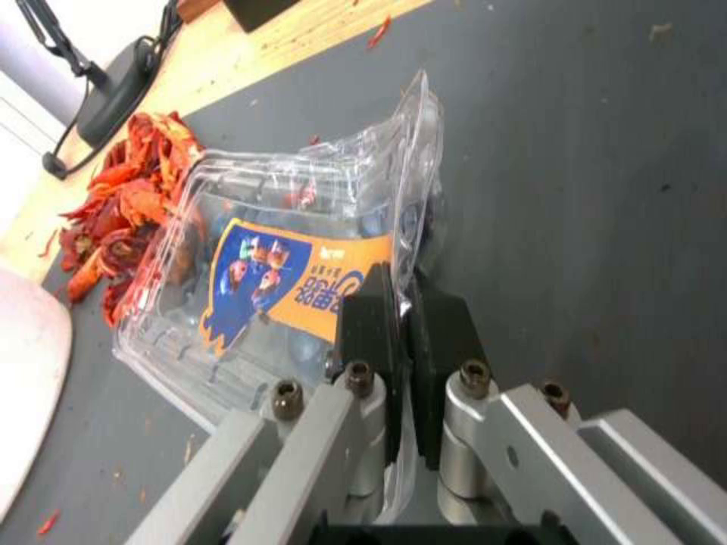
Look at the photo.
Operator: Tell me the distance between the camera and the spot at (105, 347).
Robot: About 28 cm.
Operator: Tell me the distance from the viewpoint to the spot at (141, 141).
Robot: About 35 cm.
Operator: So is the spot at (463, 446) further from the camera than 5 cm, would you say?
Robot: Yes.
Operator: how far between the spot at (463, 446) and the spot at (20, 418)
Robot: About 33 cm.
Operator: What is the distance between the camera and the spot at (402, 70)?
Robot: About 23 cm.
